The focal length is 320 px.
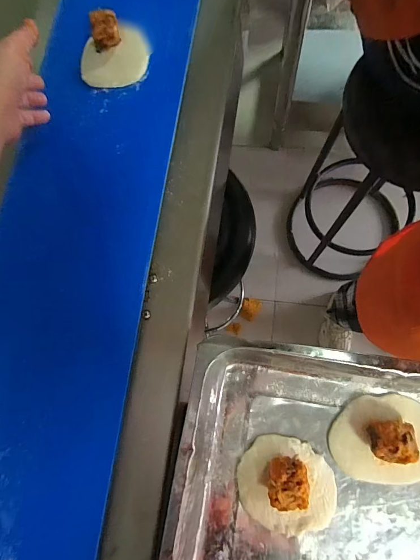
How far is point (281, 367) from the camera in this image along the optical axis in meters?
0.334

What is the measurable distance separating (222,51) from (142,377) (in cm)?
39.4

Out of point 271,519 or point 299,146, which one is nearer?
point 271,519

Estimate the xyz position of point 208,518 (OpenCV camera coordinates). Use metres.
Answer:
(-0.002, 0.237, 0.309)

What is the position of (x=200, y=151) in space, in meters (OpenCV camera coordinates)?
(-0.011, -0.150, 0.380)

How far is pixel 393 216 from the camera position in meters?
1.072

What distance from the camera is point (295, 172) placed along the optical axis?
3.866 feet

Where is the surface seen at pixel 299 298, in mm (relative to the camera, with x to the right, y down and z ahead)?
(295, 64, 1064)

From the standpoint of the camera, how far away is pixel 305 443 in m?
0.322

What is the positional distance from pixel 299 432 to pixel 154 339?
0.179 meters

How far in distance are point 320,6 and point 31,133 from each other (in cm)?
140.1

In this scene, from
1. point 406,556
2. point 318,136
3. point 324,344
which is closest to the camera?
point 406,556

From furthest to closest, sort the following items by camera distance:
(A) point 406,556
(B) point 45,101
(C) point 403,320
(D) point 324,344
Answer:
(D) point 324,344 → (C) point 403,320 → (B) point 45,101 → (A) point 406,556

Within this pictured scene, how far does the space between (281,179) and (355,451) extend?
1019 mm

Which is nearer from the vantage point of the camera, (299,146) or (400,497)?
(400,497)

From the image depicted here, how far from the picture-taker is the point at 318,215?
3.965 ft

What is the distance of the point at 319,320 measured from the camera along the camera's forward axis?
1051 millimetres

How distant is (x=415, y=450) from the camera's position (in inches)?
11.34

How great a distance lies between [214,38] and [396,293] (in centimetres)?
43.7

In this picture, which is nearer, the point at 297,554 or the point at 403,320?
the point at 297,554

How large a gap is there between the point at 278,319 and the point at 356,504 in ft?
2.536

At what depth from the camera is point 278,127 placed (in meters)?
1.090

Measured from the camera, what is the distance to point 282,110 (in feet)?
3.346
